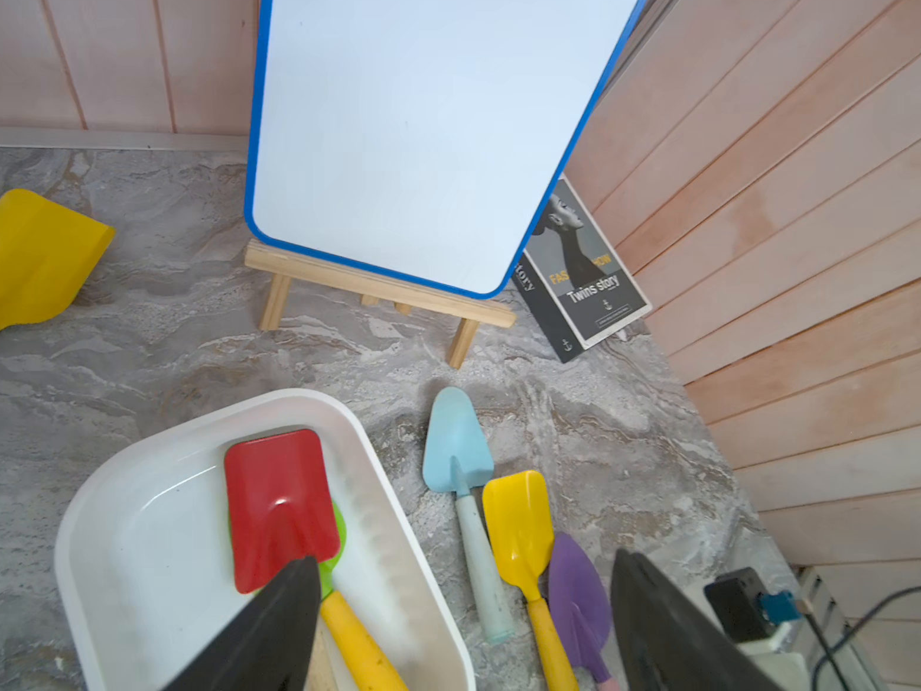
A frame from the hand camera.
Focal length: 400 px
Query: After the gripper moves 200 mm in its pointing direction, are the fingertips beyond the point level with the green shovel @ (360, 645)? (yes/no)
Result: yes
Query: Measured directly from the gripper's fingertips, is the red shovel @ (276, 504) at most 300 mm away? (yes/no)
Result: yes
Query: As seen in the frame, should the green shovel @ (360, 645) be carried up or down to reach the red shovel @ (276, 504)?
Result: up
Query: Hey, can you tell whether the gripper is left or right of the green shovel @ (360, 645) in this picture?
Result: right
